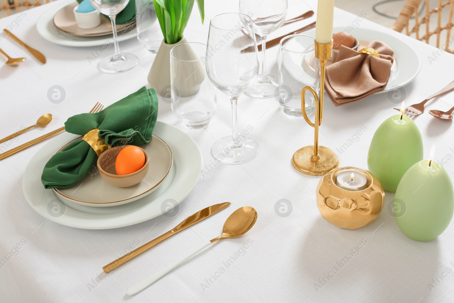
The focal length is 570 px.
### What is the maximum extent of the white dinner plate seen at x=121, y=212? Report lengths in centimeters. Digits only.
23.7

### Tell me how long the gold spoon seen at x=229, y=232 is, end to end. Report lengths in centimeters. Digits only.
19.8

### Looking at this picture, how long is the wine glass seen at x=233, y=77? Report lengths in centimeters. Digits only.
20.2

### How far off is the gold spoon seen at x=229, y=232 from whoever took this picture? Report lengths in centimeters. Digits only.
73.5

